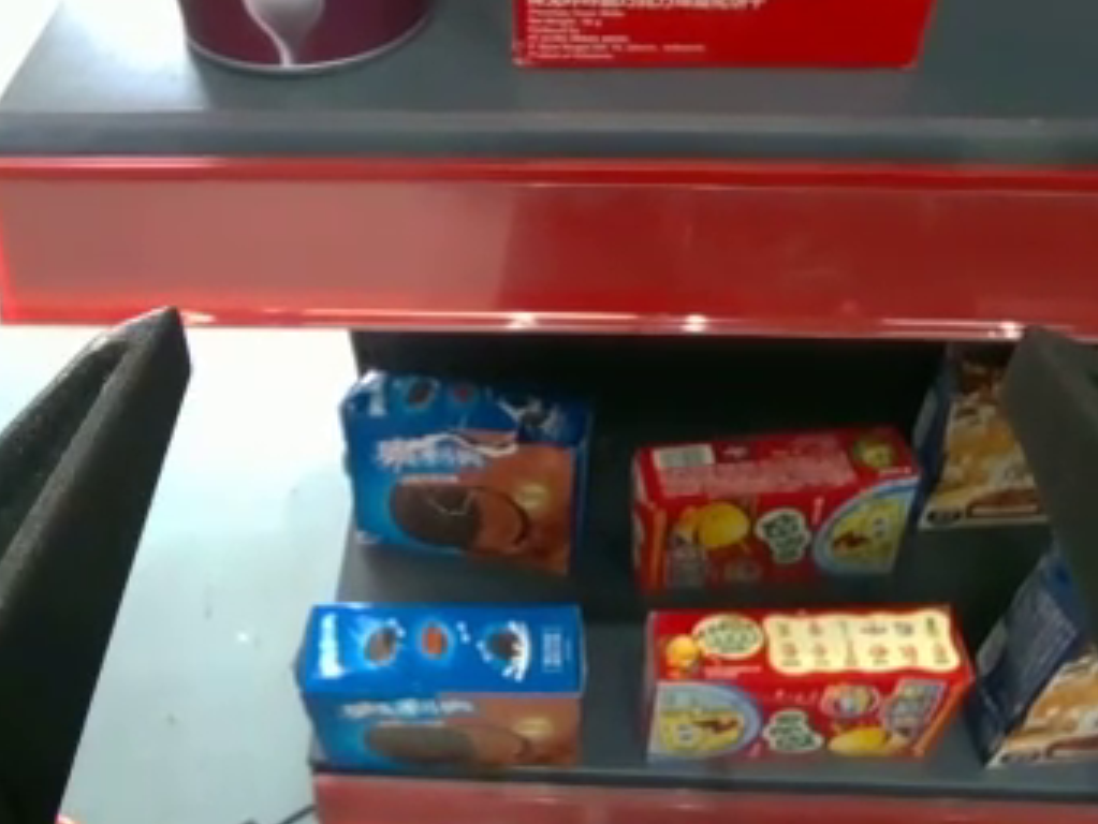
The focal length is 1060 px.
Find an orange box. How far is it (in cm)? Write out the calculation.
Position in the image: (774, 680)
Edge pixels: (647, 685), (969, 679)
Size in the image = sqrt((969 - 647)^2 + (685 - 679)^2) = 322 px
Physical size ≈ 15.1 cm
Depth = focal length * physical size / size in the image = 1060 * 15.1 / 322 = 49.7 cm
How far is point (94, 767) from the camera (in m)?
1.182
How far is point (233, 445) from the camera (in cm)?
146.8
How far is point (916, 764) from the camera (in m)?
0.540
